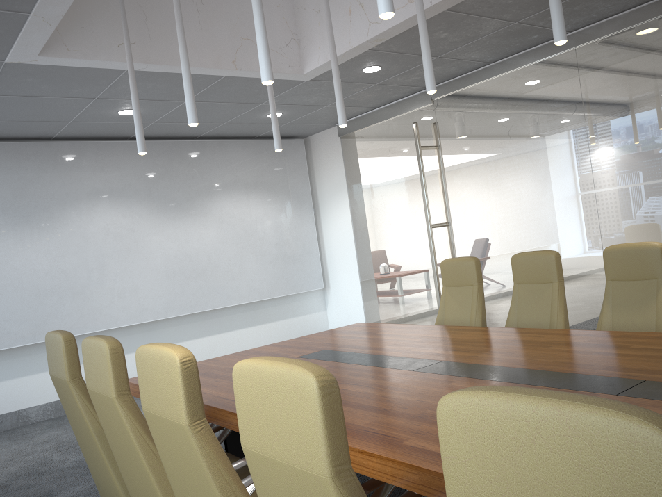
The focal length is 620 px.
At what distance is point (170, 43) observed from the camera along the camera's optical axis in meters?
5.60

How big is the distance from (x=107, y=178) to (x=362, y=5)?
14.1 ft

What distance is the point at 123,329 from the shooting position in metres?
8.33

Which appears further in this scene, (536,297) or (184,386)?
(536,297)

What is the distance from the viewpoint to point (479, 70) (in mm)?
7281

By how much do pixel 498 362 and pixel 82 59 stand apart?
4.09 metres

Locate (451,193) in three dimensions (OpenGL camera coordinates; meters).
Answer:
(1.55, 0.70, -7.87)

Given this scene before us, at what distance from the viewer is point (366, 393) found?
321 centimetres

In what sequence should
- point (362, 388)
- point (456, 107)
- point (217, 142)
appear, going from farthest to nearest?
point (217, 142) > point (456, 107) > point (362, 388)

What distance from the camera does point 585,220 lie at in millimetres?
6473

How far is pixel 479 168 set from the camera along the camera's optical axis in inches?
295

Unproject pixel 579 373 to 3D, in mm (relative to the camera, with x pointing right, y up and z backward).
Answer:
(1215, -611, -3017)

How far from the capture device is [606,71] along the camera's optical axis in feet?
20.0

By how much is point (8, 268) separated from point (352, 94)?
4671 millimetres

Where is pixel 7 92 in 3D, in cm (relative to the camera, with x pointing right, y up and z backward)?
(-303, 146, -577)

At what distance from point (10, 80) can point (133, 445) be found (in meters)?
4.09

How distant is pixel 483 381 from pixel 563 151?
4217 mm

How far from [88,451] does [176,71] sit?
359 cm

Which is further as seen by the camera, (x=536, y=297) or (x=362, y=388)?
(x=536, y=297)

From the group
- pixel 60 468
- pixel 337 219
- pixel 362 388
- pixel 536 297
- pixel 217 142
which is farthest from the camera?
pixel 337 219

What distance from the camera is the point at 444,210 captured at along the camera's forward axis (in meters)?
8.00

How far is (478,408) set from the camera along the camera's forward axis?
106 cm

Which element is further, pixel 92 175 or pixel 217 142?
pixel 217 142
